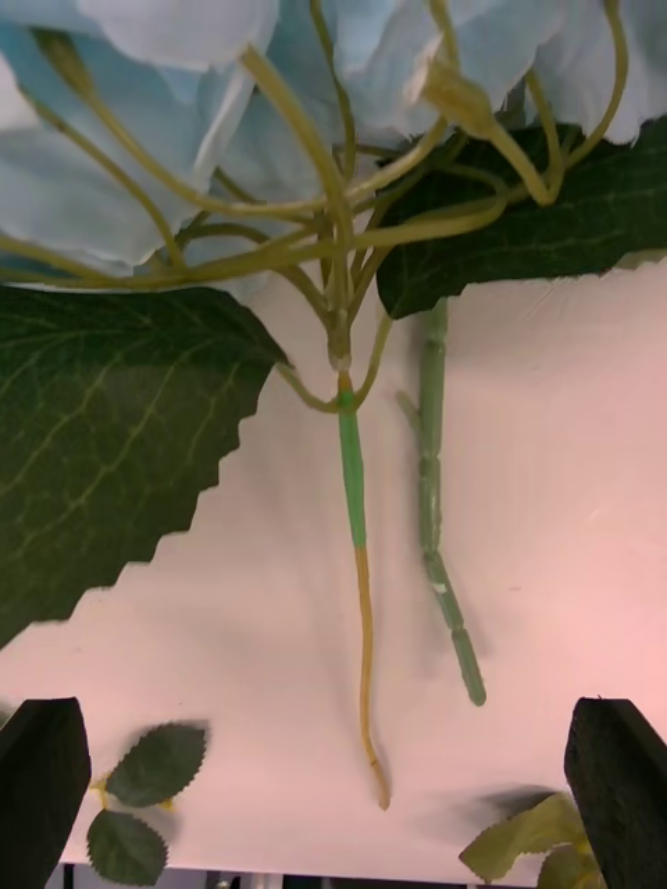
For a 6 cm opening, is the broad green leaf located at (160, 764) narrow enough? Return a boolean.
True
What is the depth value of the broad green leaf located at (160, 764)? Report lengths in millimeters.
202
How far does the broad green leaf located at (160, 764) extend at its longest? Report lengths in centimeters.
4.0
